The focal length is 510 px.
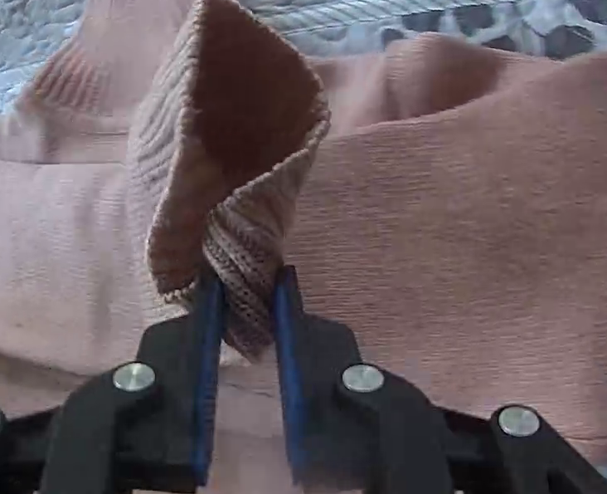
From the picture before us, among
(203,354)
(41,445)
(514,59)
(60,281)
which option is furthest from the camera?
(60,281)

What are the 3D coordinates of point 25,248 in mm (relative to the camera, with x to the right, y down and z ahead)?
(-172, 6, 285)

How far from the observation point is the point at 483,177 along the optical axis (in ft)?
0.598

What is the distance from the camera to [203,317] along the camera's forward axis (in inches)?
3.81

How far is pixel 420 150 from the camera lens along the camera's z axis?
20.0 centimetres

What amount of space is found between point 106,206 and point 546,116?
230 mm

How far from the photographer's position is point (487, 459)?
0.069 metres

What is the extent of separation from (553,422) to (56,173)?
0.302m

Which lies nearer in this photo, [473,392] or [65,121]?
[473,392]

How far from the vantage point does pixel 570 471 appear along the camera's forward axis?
61mm

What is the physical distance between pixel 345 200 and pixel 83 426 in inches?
6.18

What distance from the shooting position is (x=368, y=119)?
21.5 centimetres

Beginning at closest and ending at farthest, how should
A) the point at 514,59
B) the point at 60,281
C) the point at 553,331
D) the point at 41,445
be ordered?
the point at 41,445
the point at 553,331
the point at 514,59
the point at 60,281

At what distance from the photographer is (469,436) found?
0.074 meters

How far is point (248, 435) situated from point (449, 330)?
95 mm

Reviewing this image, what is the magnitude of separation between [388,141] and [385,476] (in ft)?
0.537

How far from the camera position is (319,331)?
9.5 cm

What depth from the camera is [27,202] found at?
0.297 meters

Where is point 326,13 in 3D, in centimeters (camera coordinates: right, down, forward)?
(1.5, -13.0, 26.5)

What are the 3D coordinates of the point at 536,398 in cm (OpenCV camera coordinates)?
(8.2, 5.5, 16.1)

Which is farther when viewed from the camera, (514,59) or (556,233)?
(514,59)

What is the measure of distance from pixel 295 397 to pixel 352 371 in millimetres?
10

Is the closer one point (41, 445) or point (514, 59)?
point (41, 445)
